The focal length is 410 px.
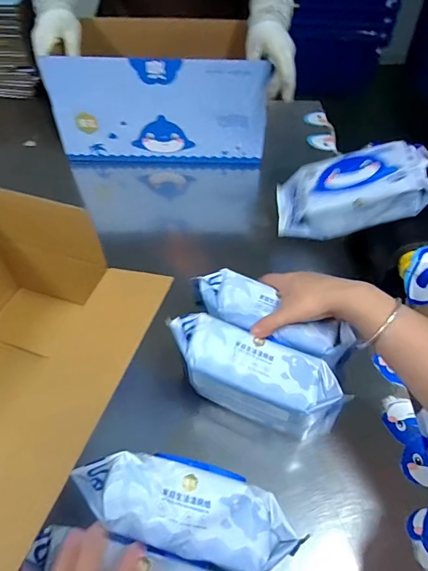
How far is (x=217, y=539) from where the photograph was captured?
347mm

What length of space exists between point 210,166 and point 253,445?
61.4 centimetres

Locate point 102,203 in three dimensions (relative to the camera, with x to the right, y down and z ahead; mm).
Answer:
(-291, -213, 1068)

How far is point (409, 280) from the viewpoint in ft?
1.929

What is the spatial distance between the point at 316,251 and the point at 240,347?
38.9 cm

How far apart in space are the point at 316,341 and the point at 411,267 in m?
0.212

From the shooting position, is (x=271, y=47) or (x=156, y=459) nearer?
(x=156, y=459)

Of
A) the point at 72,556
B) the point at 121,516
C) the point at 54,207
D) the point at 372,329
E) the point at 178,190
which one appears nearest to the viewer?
the point at 72,556

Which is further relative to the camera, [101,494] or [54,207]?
[54,207]

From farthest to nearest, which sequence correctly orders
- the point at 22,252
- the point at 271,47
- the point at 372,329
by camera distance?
the point at 271,47 → the point at 22,252 → the point at 372,329

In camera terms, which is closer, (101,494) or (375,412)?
(101,494)

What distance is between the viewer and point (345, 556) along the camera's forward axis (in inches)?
18.49

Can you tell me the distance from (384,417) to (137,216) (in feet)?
2.616

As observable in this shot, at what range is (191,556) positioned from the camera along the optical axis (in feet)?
1.134

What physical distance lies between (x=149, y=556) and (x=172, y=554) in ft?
0.064

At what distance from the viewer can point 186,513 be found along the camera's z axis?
36.4 centimetres

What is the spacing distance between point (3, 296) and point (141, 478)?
392 mm

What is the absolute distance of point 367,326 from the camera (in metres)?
0.422

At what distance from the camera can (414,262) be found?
57.6 cm

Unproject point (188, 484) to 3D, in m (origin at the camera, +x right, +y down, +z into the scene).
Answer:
(-0.024, 0.183, 0.377)

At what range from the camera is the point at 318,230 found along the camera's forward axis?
65.3 cm

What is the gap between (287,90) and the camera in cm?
75.2

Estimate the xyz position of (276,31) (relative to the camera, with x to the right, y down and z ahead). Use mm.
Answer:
(112, -459, 742)
